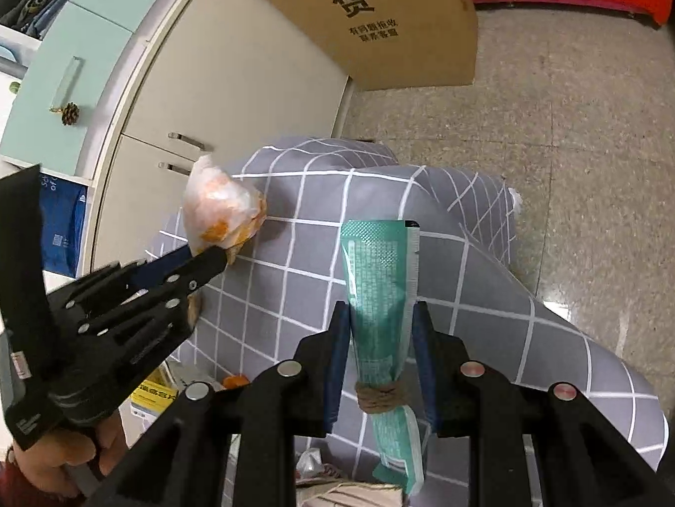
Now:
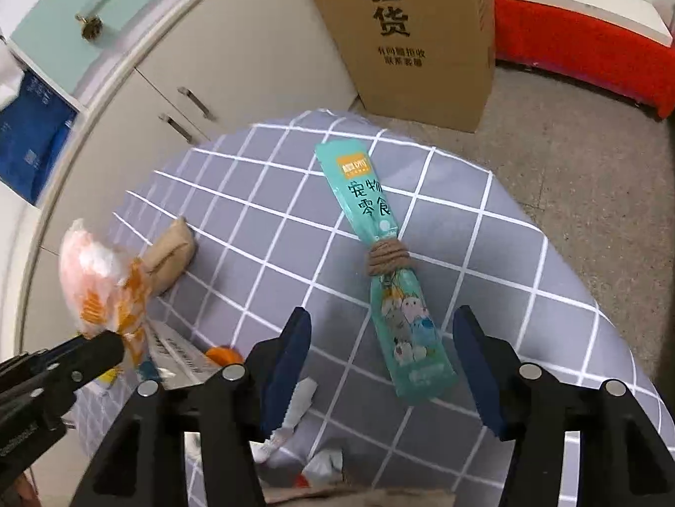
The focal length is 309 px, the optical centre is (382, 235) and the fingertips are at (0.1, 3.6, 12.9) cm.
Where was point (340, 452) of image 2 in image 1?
[318, 452]
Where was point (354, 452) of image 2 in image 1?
[336, 453]
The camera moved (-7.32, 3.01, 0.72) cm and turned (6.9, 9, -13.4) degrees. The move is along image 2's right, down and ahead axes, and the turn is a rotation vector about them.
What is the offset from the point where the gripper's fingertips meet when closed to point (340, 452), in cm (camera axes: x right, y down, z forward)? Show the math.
In image 1: (318, 452)
Lens distortion: too large to triangulate
Depth: about 13.2 cm
Right of the camera: about -2.2 cm
Down from the camera: about 11.5 cm
Offset = (right, down, depth) - fingertips = (-2.2, 11.5, 13.2) - (0.1, 3.6, 12.9) = (-2.3, 7.9, 0.3) cm
Would the fingertips close on that exact spot? no
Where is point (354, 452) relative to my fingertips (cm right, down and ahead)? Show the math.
In image 1: (336, 453)
Lens distortion: too large to triangulate
Depth: about 13.1 cm
Right of the camera: about -1.4 cm
Down from the camera: about 11.4 cm
Offset = (right, down, depth) - fingertips = (-1.4, 11.4, 13.1) - (0.1, 3.6, 12.9) = (-1.5, 7.8, 0.2) cm
Would the fingertips close on that exact spot? no
